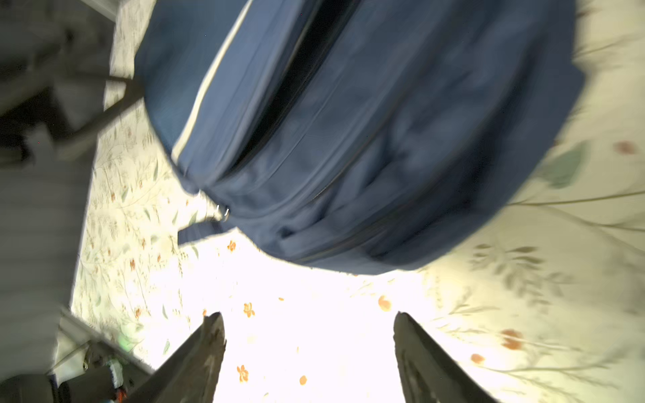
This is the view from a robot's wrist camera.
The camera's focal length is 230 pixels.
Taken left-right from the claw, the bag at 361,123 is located 2.8 cm to the right.
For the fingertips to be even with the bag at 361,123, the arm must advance 5.8 cm.
